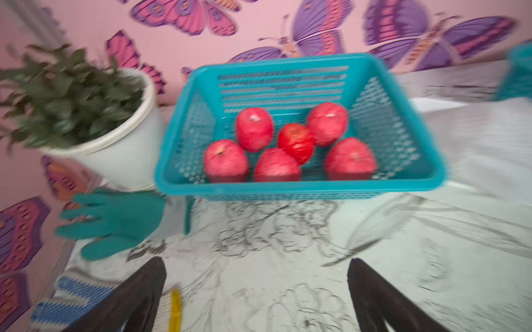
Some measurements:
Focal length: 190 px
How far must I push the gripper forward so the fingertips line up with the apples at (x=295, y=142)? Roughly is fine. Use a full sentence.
Only counting the approach direction, the apples at (x=295, y=142) is forward of the fingertip plane by 0.22 m.
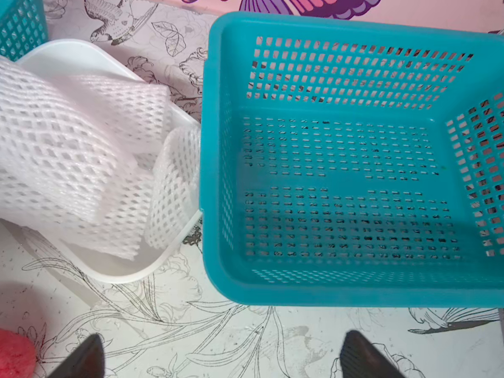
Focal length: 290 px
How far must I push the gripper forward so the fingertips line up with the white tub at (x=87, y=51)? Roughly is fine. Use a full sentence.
Only counting the approach direction, the white tub at (x=87, y=51) is forward of the fingertip plane by 0.28 m.
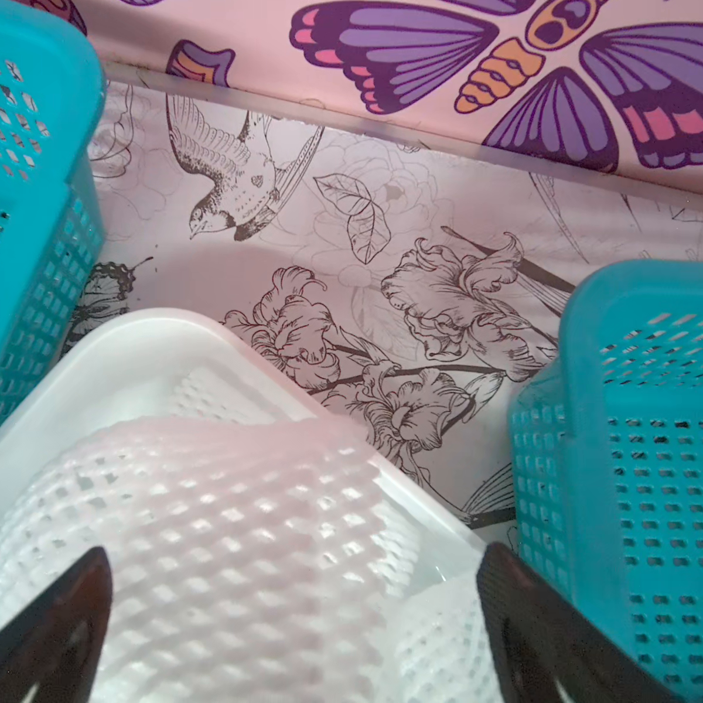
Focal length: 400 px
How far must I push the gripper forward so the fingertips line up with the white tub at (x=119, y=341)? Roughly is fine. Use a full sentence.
Only counting the approach direction, the white tub at (x=119, y=341) is forward of the fingertip plane by 0.10 m.
